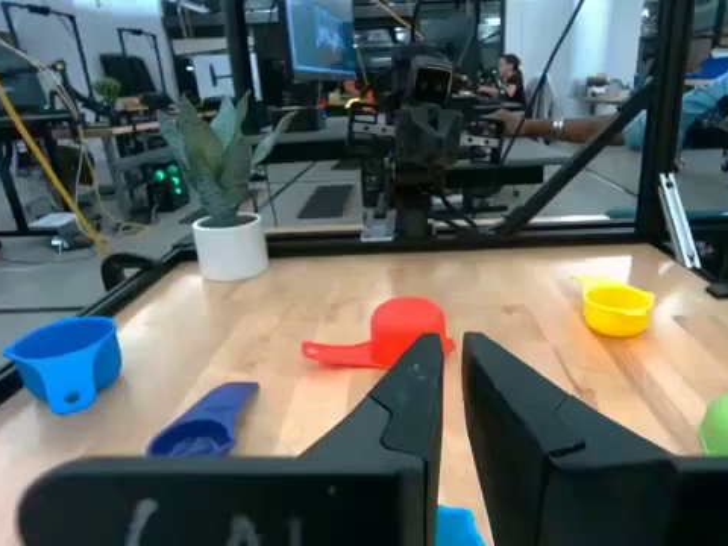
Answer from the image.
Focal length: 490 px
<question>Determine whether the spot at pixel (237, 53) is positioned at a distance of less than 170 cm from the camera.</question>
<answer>yes</answer>
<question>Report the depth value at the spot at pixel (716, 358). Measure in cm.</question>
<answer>Somewhere near 41.3 cm.</answer>
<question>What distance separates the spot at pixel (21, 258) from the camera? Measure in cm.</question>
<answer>I'd say 386.9 cm.</answer>
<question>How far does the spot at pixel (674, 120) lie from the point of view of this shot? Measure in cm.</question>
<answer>65.5 cm.</answer>
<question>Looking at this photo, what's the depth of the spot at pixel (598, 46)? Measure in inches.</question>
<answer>It's roughly 178.6 in from the lens.</answer>
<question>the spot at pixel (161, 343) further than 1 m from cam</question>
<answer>no</answer>
